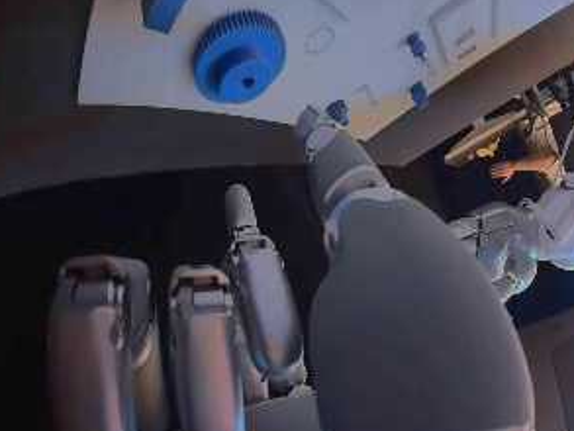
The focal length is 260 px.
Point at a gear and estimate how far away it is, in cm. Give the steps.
Position in the image: (239, 59)
Opposite edges: (239, 12), (239, 102)
Size in the image = 102 - 12 = 90 px
Actual size ≈ 4.7 cm
Depth = focal length × actual size / size in the image = 260 × 4.7 / 90 = 13.6 cm
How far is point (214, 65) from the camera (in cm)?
13.7
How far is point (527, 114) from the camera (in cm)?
119.7
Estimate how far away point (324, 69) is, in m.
0.209
